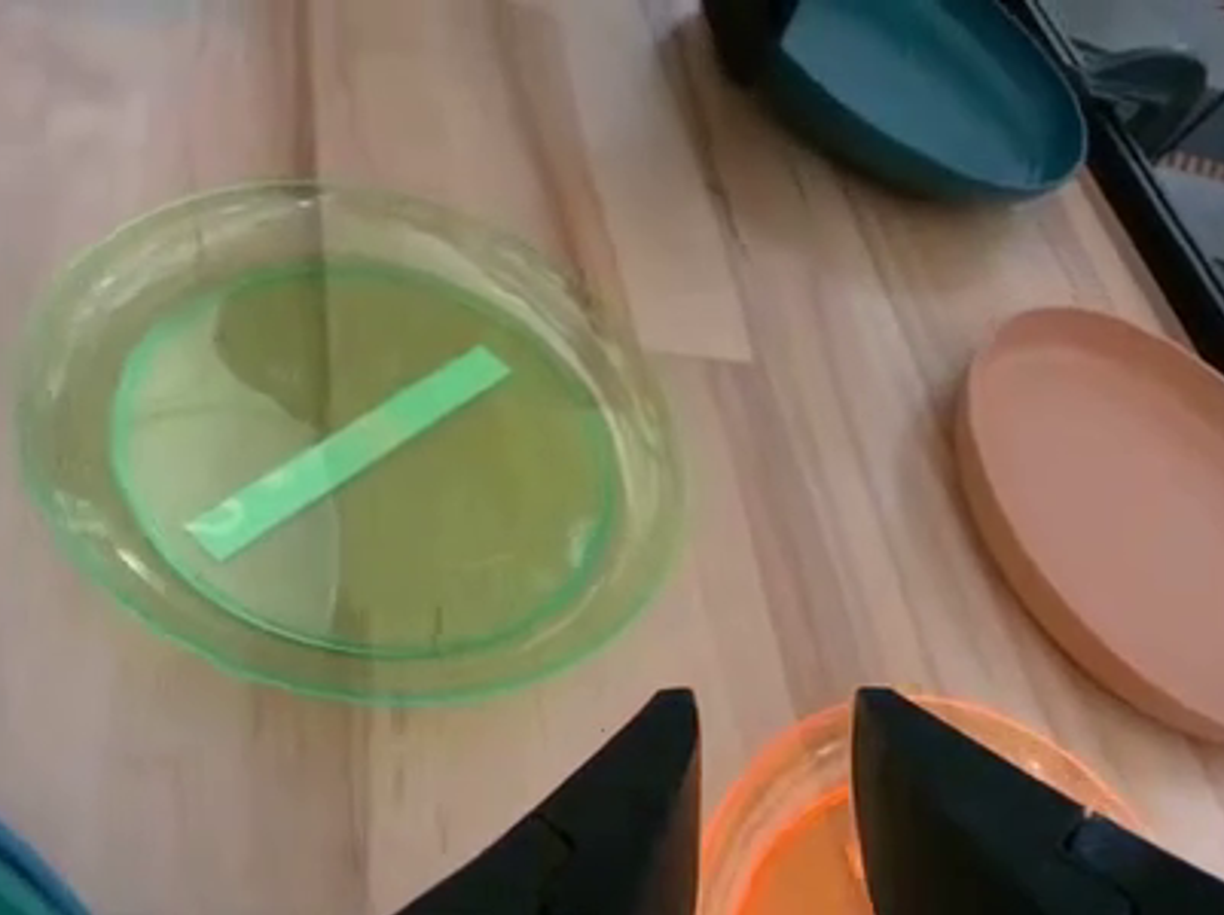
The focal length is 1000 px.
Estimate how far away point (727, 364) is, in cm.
32.4
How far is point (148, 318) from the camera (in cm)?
24.5
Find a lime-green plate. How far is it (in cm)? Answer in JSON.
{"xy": [352, 471], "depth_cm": 24.6}
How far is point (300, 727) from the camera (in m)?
0.209
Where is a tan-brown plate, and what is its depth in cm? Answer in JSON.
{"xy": [1161, 520], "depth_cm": 37.9}
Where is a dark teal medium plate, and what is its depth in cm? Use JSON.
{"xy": [917, 86], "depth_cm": 47.5}
